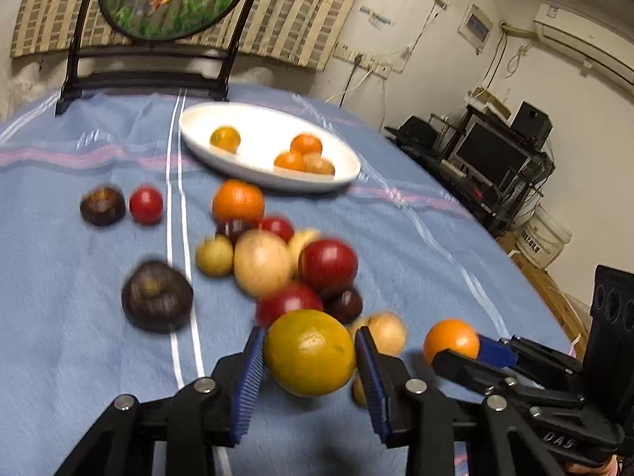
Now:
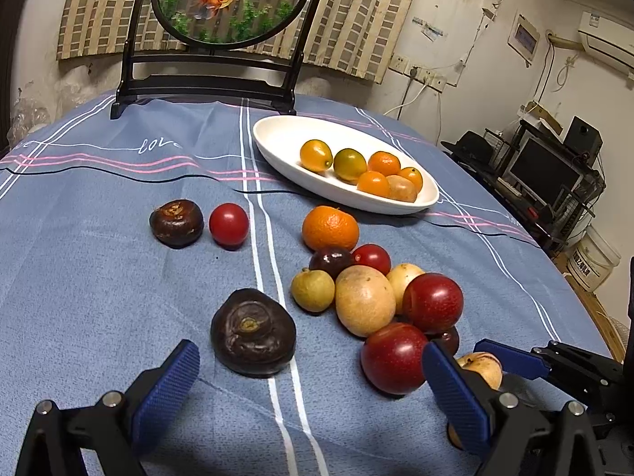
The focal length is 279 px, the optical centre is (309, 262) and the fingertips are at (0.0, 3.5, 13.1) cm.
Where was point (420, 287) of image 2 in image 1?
[310, 247]
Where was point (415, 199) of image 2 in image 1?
[332, 175]
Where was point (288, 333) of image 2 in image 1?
[183, 293]
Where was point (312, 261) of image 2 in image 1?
[217, 232]
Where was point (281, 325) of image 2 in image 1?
[177, 285]
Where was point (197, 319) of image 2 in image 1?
[113, 287]
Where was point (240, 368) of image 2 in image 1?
[145, 326]
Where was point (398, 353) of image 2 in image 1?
[282, 307]
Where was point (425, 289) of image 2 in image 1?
[315, 249]
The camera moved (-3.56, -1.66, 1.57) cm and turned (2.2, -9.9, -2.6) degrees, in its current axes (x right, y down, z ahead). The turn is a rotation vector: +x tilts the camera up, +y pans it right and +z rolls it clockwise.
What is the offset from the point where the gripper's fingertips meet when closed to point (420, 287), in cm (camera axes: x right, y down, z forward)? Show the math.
Same point in image 1: (310, 247)
Lens distortion: too large to triangulate
Depth by eye ≈ 15.3 cm
Right of the camera ≈ 6.5 cm
Down from the camera ≈ 1.5 cm
Offset = (right, down, depth) - fingertips = (6.5, 1.5, 15.3) - (0.0, 3.5, 13.1) = (6.5, -2.0, 2.2) cm
If I closed now, would that point be between the fingertips? no
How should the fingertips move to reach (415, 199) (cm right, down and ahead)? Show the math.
Same point in image 1: (332, 175)
Lens distortion: too large to triangulate
Depth by eye ≈ 30.5 cm
Right of the camera ≈ 12.4 cm
Down from the camera ≈ -7.4 cm
Offset = (right, down, depth) - fingertips = (12.4, -7.4, 30.5) - (0.0, 3.5, 13.1) = (12.4, -10.9, 17.4) cm
If I closed now, would that point be between the fingertips? no
